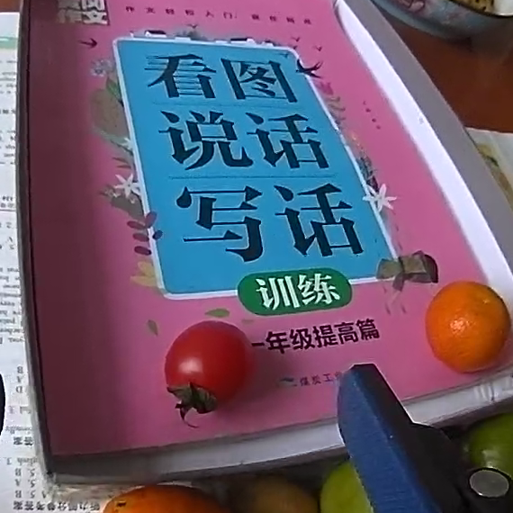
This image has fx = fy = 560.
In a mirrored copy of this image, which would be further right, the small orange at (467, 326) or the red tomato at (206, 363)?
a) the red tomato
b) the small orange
a

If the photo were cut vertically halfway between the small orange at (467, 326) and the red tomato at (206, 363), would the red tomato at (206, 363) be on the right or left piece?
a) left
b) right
a

